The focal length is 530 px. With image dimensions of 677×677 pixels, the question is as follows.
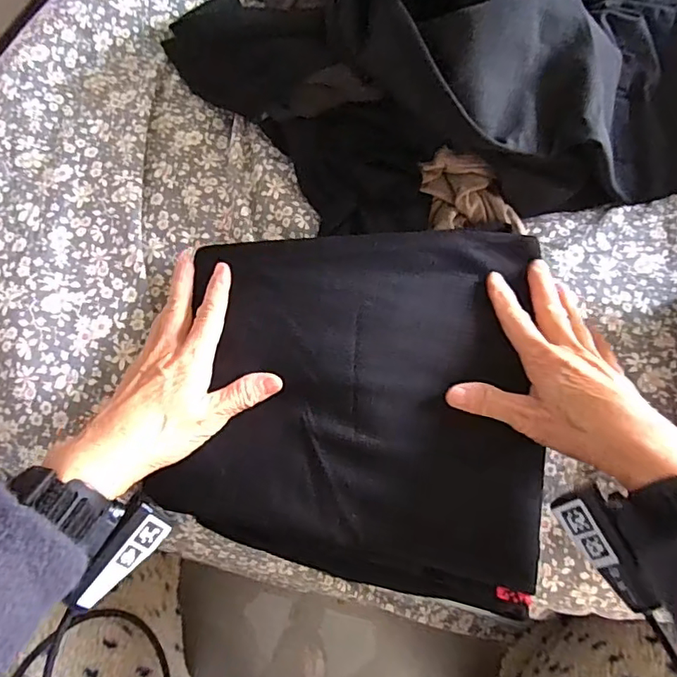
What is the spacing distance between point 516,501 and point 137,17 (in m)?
0.56

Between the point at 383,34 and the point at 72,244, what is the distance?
0.962ft

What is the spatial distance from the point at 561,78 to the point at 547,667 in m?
0.48

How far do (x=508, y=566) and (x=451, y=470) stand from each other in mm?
69

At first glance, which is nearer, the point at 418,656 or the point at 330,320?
the point at 330,320

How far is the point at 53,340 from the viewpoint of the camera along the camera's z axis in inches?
15.51

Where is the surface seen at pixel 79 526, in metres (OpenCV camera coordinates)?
(-0.143, 0.103, 0.292)

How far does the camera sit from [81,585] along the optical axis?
0.31 m

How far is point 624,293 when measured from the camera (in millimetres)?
446

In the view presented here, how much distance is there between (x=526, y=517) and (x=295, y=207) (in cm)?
29.6

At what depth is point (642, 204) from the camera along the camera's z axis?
0.49 meters

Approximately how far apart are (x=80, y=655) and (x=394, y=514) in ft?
0.82

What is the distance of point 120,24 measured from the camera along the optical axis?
0.51 metres

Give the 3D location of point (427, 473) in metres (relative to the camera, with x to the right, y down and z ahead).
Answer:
(0.060, 0.091, 0.366)

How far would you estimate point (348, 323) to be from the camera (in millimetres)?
391

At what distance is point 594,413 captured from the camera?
1.047 ft

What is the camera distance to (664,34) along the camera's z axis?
1.552ft

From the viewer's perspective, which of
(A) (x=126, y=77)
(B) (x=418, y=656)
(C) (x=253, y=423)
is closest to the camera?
(C) (x=253, y=423)

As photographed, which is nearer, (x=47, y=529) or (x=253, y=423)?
(x=47, y=529)

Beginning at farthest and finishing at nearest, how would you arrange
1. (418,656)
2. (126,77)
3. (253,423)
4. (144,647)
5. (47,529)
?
(418,656), (126,77), (144,647), (253,423), (47,529)

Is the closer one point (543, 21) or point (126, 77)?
point (543, 21)

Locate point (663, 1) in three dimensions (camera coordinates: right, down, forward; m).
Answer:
(0.287, -0.298, 0.466)

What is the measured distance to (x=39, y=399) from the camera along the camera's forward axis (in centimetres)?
38.2
